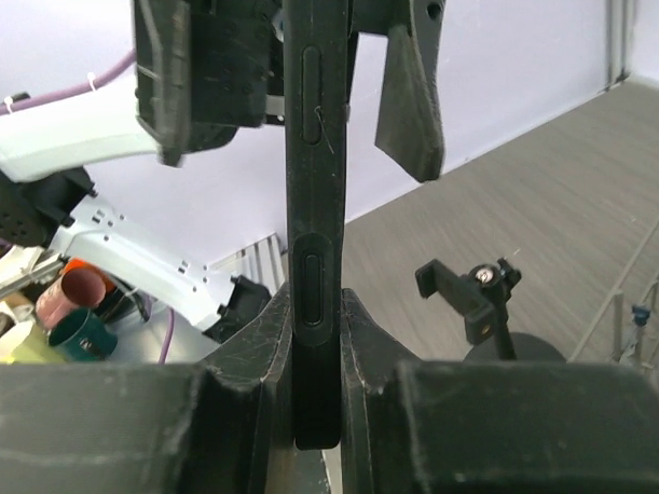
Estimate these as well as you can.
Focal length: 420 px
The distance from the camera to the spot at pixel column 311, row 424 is 4.1 inches.
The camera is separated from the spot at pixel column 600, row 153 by 25.4 inches.
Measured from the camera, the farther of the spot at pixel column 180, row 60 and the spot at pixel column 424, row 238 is the spot at pixel column 424, row 238.
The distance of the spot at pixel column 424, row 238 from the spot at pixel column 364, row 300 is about 5.6 inches.
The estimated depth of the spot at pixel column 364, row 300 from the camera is 24.9 inches.
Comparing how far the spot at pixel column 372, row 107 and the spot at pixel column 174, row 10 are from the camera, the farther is the spot at pixel column 372, row 107.
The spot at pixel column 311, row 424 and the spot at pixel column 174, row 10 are 6.0 inches apart.
